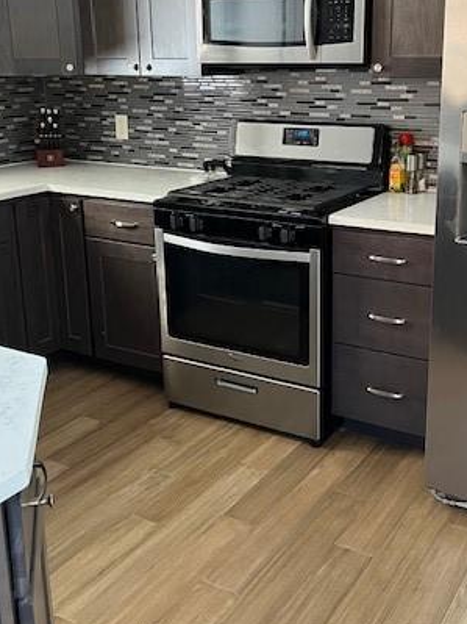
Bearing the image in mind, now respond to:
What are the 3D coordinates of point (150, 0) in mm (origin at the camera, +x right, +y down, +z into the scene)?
(-359, -1348, 3310)

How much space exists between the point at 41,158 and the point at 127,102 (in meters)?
0.53

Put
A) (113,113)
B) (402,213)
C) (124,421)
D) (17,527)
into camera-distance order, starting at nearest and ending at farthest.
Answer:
(17,527) → (402,213) → (124,421) → (113,113)

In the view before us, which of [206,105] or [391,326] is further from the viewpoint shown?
[206,105]

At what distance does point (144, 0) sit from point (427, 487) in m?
2.32

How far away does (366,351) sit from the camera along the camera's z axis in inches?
111

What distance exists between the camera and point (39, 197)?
3477mm

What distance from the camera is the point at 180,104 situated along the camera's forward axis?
146 inches

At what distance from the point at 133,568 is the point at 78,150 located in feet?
8.08

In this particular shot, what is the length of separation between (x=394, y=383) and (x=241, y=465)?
0.63 meters

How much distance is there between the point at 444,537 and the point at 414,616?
38 centimetres

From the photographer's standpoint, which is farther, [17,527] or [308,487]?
[308,487]

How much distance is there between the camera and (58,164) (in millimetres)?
4007

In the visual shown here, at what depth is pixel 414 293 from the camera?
2635 millimetres

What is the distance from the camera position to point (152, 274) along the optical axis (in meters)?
3.31

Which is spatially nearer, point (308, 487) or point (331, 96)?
point (308, 487)

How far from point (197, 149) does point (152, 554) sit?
2.01m

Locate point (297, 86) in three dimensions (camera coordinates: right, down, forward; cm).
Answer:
(28, -98, 332)

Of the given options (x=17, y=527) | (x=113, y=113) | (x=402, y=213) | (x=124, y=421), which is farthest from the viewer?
(x=113, y=113)

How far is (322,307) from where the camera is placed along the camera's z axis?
2.79 meters

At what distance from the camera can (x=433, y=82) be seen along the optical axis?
2.98m

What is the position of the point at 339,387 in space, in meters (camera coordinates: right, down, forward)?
(0.40, 0.28, 2.91)

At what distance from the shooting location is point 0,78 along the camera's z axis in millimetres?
3915
